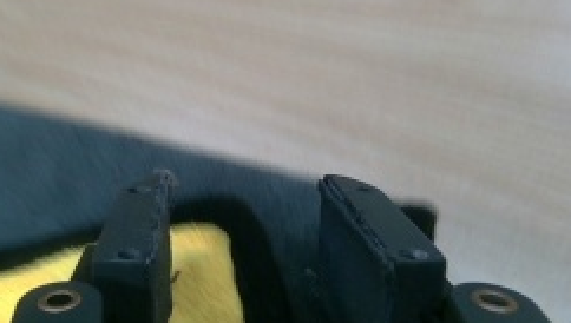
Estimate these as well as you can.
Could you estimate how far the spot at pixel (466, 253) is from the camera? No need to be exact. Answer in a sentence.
The spot at pixel (466, 253) appears at a camera distance of 15 cm.

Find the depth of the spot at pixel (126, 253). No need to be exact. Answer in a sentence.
Seen from the camera, the spot at pixel (126, 253) lies at a depth of 7 cm.

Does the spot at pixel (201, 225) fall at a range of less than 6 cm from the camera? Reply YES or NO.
NO.

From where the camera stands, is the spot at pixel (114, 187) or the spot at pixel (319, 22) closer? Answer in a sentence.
Between the spot at pixel (114, 187) and the spot at pixel (319, 22), the one that comes first in depth is the spot at pixel (114, 187).

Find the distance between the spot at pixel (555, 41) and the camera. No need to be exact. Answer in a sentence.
The estimated depth of the spot at pixel (555, 41) from the camera is 18 cm.

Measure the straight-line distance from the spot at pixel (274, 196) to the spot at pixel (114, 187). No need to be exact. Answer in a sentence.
The actual distance between the spot at pixel (274, 196) and the spot at pixel (114, 187) is close to 5 cm.

